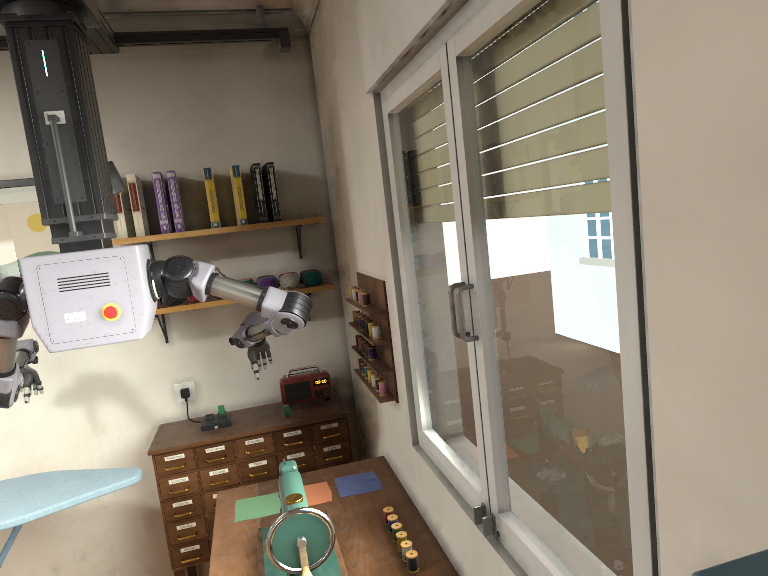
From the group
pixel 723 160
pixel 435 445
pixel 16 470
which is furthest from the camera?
pixel 16 470

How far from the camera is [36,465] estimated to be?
7.278ft

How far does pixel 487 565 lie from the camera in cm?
112.2

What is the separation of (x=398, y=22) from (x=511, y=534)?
3.416 ft

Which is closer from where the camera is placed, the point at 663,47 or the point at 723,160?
the point at 723,160

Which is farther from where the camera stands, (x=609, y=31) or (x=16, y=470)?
(x=16, y=470)

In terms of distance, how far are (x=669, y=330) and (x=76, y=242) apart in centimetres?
143.0

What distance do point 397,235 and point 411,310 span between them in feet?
0.69

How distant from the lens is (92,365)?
7.331ft

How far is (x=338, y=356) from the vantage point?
2487mm

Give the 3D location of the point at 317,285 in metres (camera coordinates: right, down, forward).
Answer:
(-0.276, -0.010, 2.264)

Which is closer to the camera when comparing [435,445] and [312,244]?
[435,445]

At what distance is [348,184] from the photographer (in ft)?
6.43

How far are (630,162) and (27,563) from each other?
2715 millimetres

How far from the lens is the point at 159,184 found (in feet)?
6.81

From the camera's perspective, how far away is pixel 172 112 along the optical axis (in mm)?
2218

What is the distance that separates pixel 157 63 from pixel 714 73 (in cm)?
222.5

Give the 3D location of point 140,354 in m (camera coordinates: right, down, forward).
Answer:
(-1.015, 0.277, 2.276)

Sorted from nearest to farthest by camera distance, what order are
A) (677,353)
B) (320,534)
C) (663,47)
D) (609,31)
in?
(663,47), (677,353), (609,31), (320,534)

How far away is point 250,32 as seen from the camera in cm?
214.9

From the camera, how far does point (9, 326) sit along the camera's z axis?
4.883ft

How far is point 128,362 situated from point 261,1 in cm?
154.7

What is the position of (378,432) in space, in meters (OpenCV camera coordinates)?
(-0.021, 0.549, 2.074)
